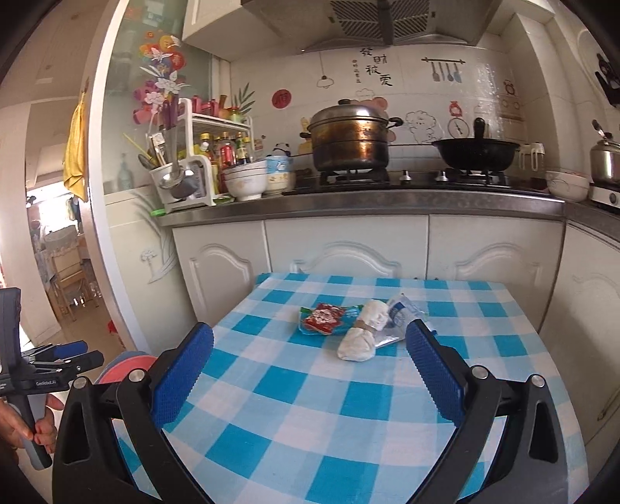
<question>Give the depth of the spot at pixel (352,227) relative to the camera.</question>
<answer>Looking through the camera, the spot at pixel (352,227) is about 54.9 cm away.</answer>
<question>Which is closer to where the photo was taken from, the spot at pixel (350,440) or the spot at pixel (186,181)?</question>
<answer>Looking at the spot at pixel (350,440) and the spot at pixel (186,181), what sits nearer the lens is the spot at pixel (350,440).</answer>
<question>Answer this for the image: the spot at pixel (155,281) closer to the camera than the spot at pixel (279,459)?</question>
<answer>no</answer>
